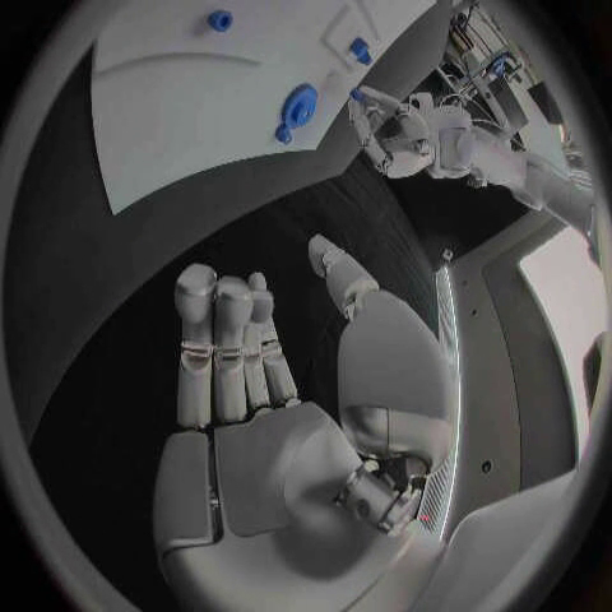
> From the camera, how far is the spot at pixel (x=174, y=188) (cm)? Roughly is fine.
about 15 cm
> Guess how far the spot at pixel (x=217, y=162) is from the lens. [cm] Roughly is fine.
about 17 cm
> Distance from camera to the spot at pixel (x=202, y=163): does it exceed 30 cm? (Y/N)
N
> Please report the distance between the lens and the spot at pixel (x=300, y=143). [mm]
about 279 mm
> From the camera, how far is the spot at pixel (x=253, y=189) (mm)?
about 303 mm
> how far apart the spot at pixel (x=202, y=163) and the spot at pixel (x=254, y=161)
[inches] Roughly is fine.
about 4 in
